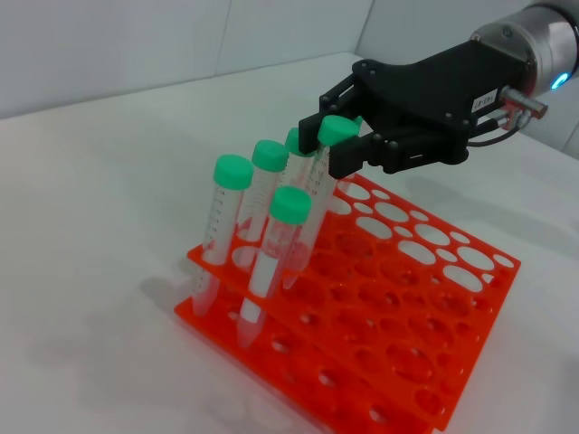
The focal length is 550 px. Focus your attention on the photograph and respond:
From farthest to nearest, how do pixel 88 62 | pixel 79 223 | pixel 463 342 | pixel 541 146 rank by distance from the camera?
pixel 541 146 → pixel 88 62 → pixel 79 223 → pixel 463 342

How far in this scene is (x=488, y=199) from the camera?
645 mm

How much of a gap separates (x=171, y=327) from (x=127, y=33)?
0.337m

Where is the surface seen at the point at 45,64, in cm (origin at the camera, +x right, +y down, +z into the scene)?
(-21.1, -13.8, 49.4)

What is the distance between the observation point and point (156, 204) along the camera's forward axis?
448mm

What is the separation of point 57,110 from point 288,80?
1.150ft

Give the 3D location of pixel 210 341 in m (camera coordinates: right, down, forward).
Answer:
(-0.046, 0.076, 0.346)

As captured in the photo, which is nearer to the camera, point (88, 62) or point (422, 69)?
point (422, 69)

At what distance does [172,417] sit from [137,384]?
0.028 meters

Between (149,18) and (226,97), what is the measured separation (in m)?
0.134

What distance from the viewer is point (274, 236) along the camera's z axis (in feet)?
0.957

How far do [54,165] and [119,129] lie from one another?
0.092 meters

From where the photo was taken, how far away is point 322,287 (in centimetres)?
33.6

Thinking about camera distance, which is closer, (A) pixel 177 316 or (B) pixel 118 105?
(A) pixel 177 316

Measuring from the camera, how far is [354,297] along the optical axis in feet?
1.106

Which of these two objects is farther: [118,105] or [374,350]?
[118,105]

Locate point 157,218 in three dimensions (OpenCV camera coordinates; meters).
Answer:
(-0.098, -0.001, 0.433)

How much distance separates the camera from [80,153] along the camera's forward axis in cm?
47.5

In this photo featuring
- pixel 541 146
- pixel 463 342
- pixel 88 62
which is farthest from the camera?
pixel 541 146

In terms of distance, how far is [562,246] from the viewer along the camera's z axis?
1.969 feet

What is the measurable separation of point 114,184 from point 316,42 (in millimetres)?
533

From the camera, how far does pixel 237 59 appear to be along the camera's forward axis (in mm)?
729

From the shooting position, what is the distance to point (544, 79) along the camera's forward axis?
375mm
